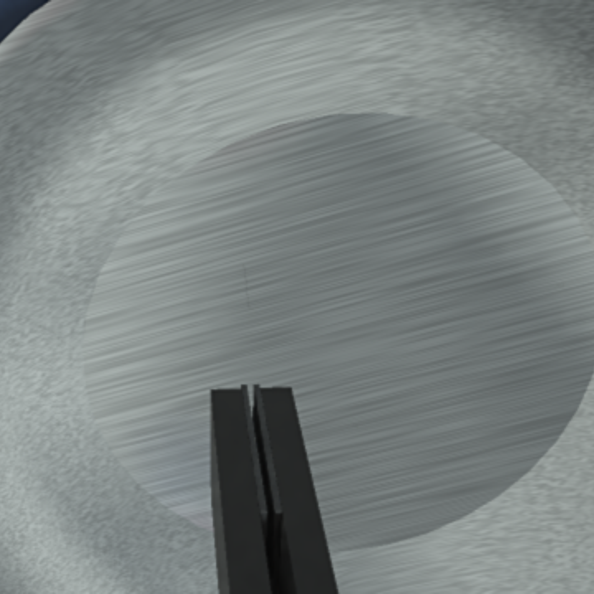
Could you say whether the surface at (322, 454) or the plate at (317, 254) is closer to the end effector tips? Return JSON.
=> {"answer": "plate"}
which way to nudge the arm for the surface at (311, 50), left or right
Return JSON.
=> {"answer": "right"}
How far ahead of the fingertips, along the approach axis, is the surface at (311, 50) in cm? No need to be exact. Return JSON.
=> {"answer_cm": 7}
